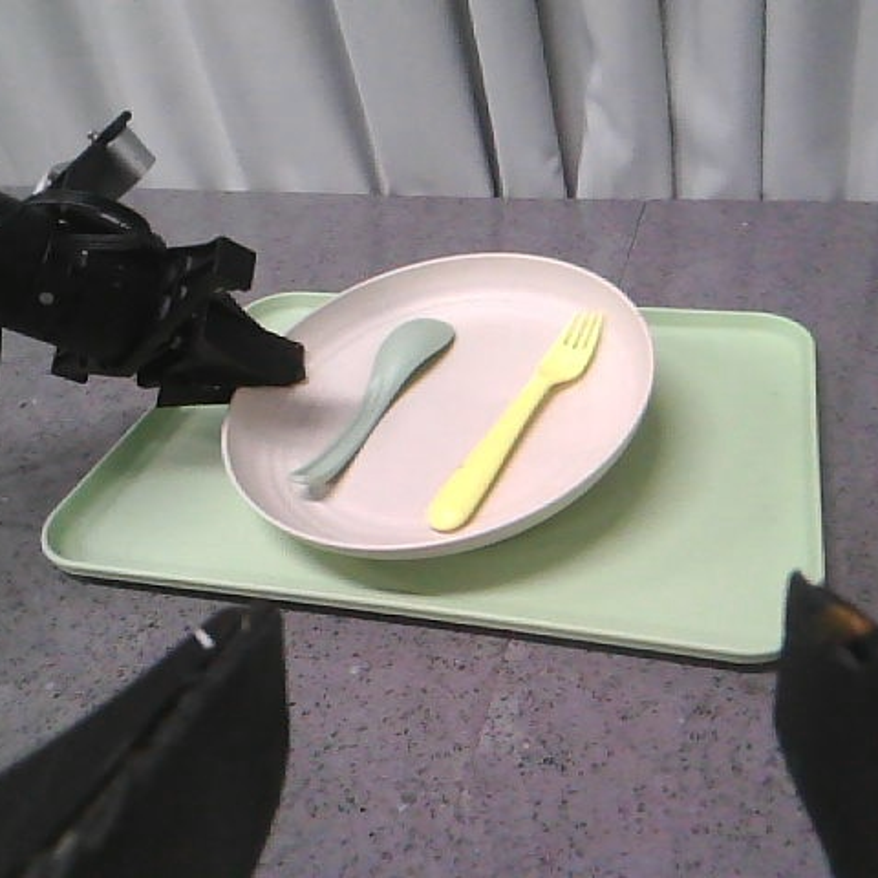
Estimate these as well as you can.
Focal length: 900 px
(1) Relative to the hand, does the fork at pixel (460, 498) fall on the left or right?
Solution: left
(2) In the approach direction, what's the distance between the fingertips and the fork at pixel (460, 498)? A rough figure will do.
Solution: 31 cm
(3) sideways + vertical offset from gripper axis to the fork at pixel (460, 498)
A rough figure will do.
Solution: 3 cm left, 12 cm down
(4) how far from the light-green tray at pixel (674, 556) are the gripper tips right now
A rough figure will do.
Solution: 31 cm
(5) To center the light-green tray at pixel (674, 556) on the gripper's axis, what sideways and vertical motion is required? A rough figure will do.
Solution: 7 cm right, 13 cm down
